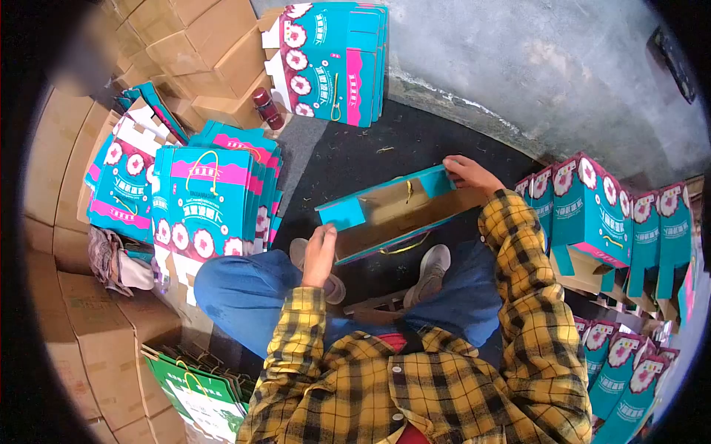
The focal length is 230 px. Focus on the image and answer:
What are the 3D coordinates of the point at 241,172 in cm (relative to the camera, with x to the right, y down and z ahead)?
(-35.5, -13.0, 53.8)

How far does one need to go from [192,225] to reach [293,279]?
1.355 ft

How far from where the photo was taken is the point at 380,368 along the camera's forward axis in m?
0.271

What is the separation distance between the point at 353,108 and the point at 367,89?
0.106m

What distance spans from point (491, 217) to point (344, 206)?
31.8 centimetres

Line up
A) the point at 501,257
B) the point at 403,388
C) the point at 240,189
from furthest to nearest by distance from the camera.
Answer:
the point at 240,189, the point at 501,257, the point at 403,388

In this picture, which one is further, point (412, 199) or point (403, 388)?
point (412, 199)

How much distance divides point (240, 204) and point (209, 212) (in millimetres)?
128

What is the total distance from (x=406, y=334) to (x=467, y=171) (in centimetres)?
33.7

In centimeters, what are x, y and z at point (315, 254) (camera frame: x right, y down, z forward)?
(-10.5, 6.2, 40.8)

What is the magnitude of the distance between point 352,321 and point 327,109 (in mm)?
770

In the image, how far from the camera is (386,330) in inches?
15.79

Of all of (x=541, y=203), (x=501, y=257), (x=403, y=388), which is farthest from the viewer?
(x=541, y=203)

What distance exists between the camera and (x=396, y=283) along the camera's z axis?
770 mm

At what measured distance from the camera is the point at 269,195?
2.526 ft

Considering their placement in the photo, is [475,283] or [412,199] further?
[412,199]

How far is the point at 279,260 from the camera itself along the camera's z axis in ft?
1.727

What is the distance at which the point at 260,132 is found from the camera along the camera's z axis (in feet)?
2.572

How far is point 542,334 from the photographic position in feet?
0.647

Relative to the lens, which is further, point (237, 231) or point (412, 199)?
point (412, 199)

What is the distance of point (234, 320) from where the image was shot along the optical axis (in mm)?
320

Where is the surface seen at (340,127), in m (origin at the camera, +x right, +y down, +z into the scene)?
(-0.130, -0.384, 0.875)

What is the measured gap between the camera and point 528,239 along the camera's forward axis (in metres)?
0.311
